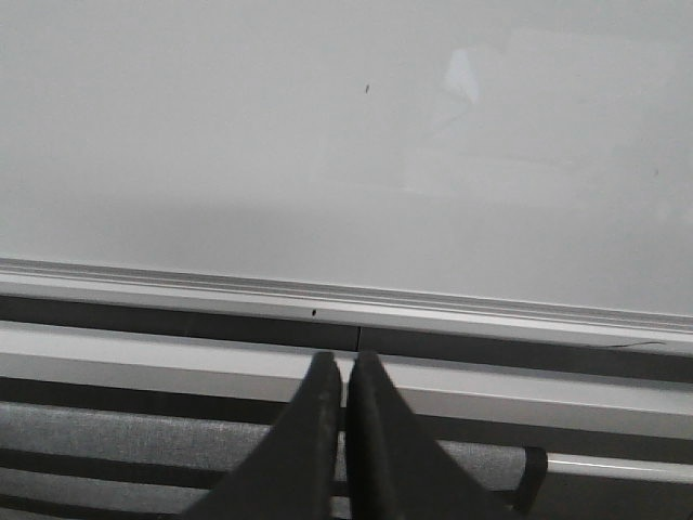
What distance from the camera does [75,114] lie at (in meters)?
0.228

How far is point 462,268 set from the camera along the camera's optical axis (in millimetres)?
247

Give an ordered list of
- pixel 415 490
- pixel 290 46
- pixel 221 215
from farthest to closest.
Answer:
pixel 221 215, pixel 290 46, pixel 415 490

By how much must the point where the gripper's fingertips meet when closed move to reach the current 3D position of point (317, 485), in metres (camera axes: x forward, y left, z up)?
(-0.050, 0.003, 0.002)

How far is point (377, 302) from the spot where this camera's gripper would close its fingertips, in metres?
0.151

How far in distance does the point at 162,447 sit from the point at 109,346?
0.057m

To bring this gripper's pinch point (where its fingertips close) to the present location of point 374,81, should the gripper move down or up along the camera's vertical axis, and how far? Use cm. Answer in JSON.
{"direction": "up", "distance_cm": 9.3}

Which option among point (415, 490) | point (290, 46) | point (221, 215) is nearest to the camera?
point (415, 490)

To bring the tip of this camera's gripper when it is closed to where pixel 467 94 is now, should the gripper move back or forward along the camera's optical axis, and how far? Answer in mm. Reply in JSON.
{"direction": "forward", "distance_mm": 85}

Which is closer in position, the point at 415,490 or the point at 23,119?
the point at 415,490

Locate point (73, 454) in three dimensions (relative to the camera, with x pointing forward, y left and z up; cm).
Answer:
(26.2, 13.3, -10.5)

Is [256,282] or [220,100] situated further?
[256,282]

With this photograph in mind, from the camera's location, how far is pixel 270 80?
0.683 ft

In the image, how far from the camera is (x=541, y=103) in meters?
0.199

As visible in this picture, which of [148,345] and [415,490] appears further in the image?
[148,345]

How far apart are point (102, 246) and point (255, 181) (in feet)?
0.297

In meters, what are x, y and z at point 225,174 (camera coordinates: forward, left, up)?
(0.235, 0.053, 0.028)

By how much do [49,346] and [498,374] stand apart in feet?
0.749

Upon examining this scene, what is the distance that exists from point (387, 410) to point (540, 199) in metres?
0.159

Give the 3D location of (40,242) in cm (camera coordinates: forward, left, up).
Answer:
(26.8, 15.2, -0.2)

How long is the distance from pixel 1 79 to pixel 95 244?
8.3 cm

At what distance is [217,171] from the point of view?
0.235 meters

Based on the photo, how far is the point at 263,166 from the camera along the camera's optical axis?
0.755 ft

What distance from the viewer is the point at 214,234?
25.4 centimetres

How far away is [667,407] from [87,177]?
0.306m

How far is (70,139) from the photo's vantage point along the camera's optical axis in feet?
0.770

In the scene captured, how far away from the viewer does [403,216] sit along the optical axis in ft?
0.771
